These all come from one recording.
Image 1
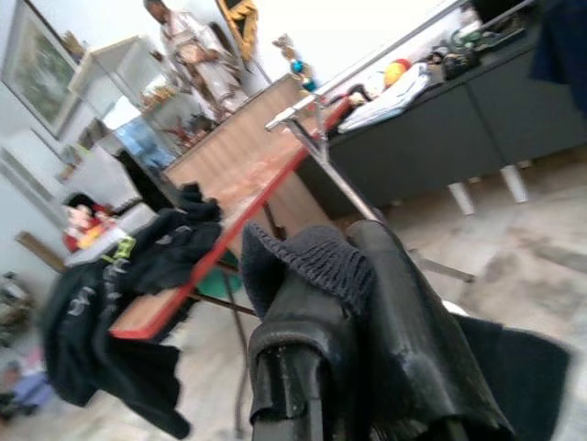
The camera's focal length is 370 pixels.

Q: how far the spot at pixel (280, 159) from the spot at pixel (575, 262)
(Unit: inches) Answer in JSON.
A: {"result_in": 35.3}
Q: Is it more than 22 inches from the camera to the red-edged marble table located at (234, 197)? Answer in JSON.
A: {"result": true}
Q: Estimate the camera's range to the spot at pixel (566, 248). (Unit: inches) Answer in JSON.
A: {"result_in": 43.8}
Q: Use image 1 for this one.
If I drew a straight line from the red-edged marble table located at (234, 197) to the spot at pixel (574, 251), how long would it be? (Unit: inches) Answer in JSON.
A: {"result_in": 39.6}
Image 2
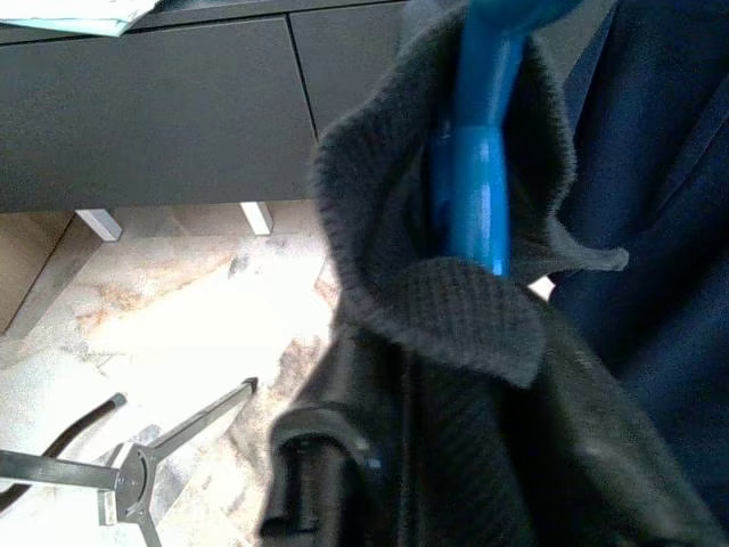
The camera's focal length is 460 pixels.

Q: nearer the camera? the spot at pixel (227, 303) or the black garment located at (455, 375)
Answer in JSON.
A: {"result": "black garment located at (455, 375)"}
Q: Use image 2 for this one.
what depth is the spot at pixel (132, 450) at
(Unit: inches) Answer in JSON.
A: {"result_in": 21.0}
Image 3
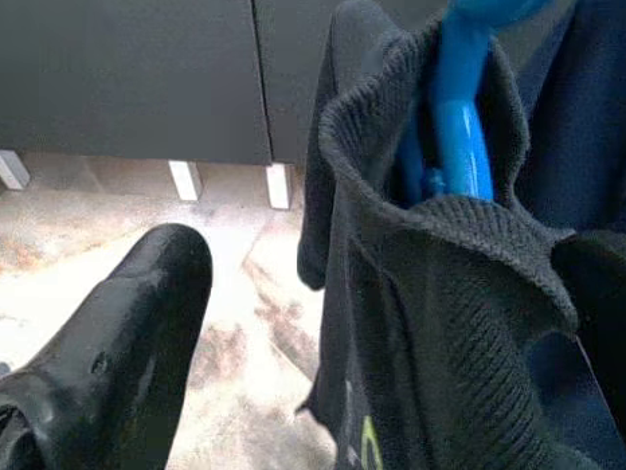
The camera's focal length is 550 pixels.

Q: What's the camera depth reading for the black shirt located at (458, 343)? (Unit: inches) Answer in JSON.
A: {"result_in": 2.8}
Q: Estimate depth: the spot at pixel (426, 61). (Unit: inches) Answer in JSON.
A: {"result_in": 3.3}
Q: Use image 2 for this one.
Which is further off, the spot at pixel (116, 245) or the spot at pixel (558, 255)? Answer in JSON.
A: {"result": "spot at pixel (116, 245)"}
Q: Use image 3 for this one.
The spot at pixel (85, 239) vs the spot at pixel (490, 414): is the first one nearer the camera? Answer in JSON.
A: {"result": false}
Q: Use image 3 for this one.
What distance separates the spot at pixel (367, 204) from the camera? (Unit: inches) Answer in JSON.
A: {"result_in": 3.0}
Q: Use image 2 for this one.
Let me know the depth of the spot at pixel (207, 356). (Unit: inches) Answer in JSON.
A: {"result_in": 37.3}
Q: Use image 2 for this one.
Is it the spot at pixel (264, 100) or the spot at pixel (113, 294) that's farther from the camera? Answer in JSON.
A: {"result": "spot at pixel (113, 294)"}
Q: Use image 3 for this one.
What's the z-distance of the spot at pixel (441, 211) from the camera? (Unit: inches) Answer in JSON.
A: {"result_in": 2.9}
